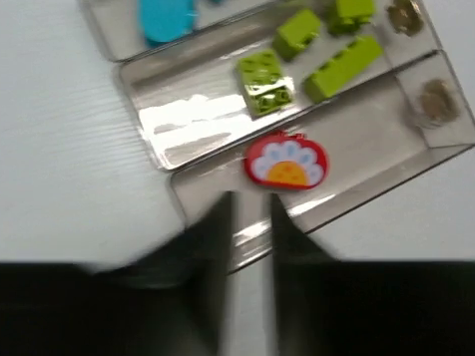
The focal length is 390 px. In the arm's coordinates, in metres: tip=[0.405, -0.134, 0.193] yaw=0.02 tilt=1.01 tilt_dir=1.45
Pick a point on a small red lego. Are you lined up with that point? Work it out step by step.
Small red lego: at (282, 161)
Going straight down, the gripper lands at: (211, 201)
Error right in the picture ≈ 0.050 m
Error up in the picture ≈ 0.031 m
Picture right, in the arm's axes = (cos(yaw), sin(yaw)) = (cos(0.02), sin(0.02)) = (1.000, 0.020)
Picture up, in the arm's axes = (-sin(yaw), cos(yaw)) = (-0.020, 1.000)
Move = error right × picture right + error up × picture up = 0.050 × (1.000, 0.020) + 0.031 × (-0.020, 1.000) = (0.049, 0.032) m
Target = tip + move = (0.405, -0.134) + (0.049, 0.032) = (0.454, -0.102) m
Distance to move = √(0.049² + 0.032²) = 0.059 m
Lined up (within 0.02 m)? 0.059 ≥ 0.02, so no
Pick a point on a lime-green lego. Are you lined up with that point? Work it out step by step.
Lime-green lego: at (348, 63)
Going straight down, the gripper lands at: (211, 201)
Error right in the picture ≈ 0.103 m
Error up in the picture ≈ 0.110 m
Picture right, in the arm's axes = (cos(yaw), sin(yaw)) = (cos(0.02), sin(0.02)) = (1.000, 0.020)
Picture up, in the arm's axes = (-sin(yaw), cos(yaw)) = (-0.020, 1.000)
Move = error right × picture right + error up × picture up = 0.103 × (1.000, 0.020) + 0.110 × (-0.020, 1.000) = (0.101, 0.112) m
Target = tip + move = (0.405, -0.134) + (0.101, 0.112) = (0.506, -0.022) m
Distance to move = √(0.101² + 0.112²) = 0.151 m
Lined up (within 0.02 m)? 0.151 ≥ 0.02, so no
